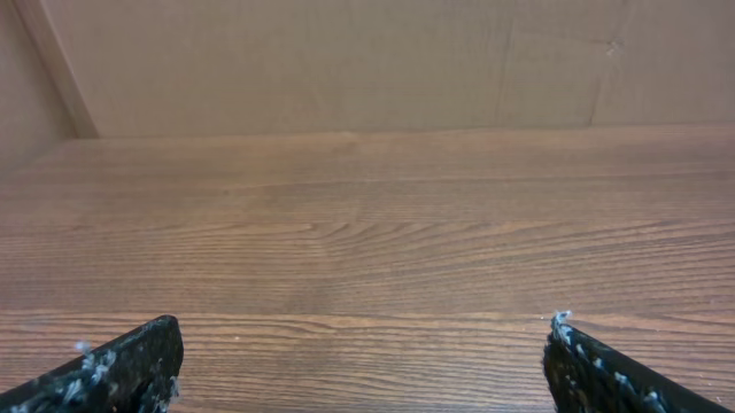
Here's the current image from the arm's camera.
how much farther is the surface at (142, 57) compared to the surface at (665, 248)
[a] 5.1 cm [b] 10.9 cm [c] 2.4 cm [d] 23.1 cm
[d]
